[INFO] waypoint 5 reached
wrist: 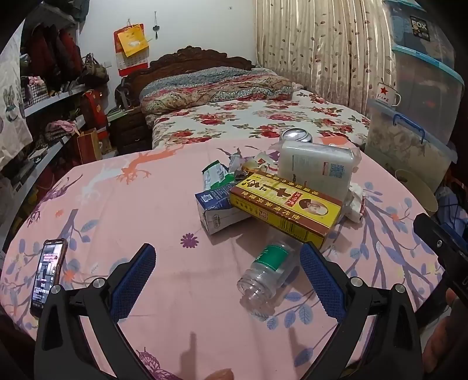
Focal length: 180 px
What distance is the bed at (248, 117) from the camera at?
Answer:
About 38.1 inches.
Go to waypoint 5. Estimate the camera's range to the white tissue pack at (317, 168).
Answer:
About 7.7 inches.
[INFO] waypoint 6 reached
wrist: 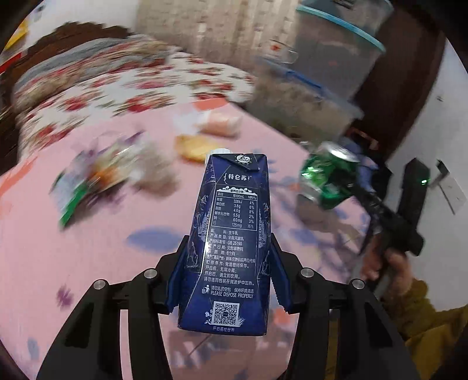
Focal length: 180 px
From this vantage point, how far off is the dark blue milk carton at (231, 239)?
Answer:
About 4.0 inches.
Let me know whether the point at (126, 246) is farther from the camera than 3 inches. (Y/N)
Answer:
Y.
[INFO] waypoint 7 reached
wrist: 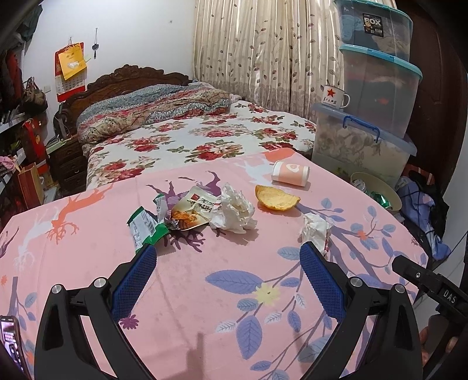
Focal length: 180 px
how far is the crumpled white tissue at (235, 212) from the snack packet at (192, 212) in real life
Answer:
About 3.8 inches.
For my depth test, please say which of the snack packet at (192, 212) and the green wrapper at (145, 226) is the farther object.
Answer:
The snack packet.
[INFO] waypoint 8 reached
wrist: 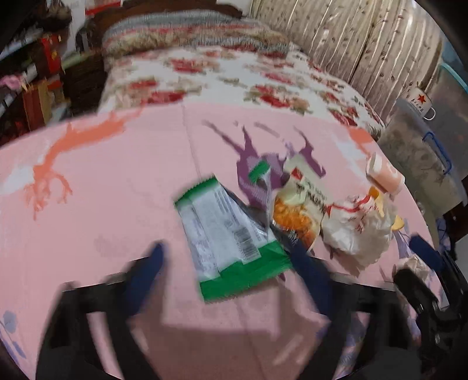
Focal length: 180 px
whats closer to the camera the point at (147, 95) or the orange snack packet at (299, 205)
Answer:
The orange snack packet at (299, 205).
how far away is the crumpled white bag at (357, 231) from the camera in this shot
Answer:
About 5.4 inches.
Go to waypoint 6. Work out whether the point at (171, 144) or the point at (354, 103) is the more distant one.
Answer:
The point at (354, 103).
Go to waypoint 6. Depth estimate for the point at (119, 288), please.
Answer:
About 2.6 inches.
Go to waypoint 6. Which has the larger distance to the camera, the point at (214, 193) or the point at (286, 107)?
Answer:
The point at (286, 107).
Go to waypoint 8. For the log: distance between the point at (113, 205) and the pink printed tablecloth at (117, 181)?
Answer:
About 1.1 inches.
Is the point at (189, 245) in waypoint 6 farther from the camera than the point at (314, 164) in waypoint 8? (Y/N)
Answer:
N.
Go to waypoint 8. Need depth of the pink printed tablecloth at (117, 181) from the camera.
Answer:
About 6.3 inches.
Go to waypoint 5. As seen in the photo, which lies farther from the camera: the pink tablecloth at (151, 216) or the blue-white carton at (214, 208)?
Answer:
The pink tablecloth.
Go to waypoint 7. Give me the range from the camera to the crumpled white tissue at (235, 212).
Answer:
About 9.8 inches.
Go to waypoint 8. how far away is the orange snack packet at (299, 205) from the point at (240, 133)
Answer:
About 5.4 inches.
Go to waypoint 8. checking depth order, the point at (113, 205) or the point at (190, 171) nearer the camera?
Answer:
The point at (113, 205).
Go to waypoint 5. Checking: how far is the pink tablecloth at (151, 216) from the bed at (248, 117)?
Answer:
About 34.4 inches.
